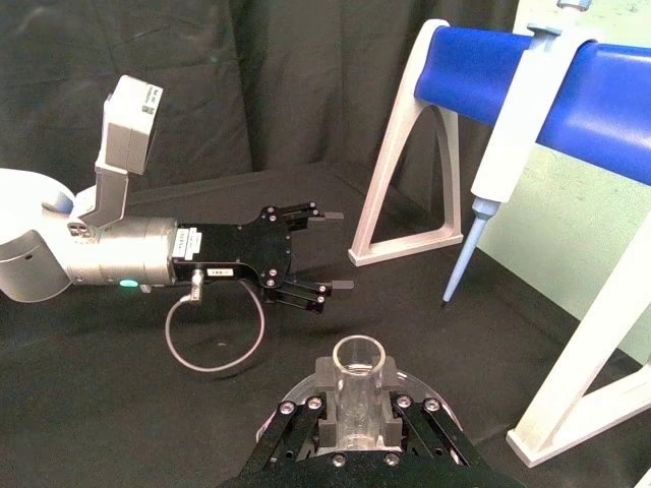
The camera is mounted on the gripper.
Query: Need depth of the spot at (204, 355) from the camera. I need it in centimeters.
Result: The camera is 38.4 cm from the spot at (204, 355).
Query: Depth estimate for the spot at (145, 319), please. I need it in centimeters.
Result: Looks like 42.7 cm.
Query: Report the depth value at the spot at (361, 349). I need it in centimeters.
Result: The spot at (361, 349) sits about 15.9 cm away.
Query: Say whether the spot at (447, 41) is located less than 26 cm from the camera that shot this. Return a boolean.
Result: false
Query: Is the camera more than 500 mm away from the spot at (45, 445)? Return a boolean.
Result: false
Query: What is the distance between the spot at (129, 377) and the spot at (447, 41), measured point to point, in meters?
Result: It comes to 0.433 m.
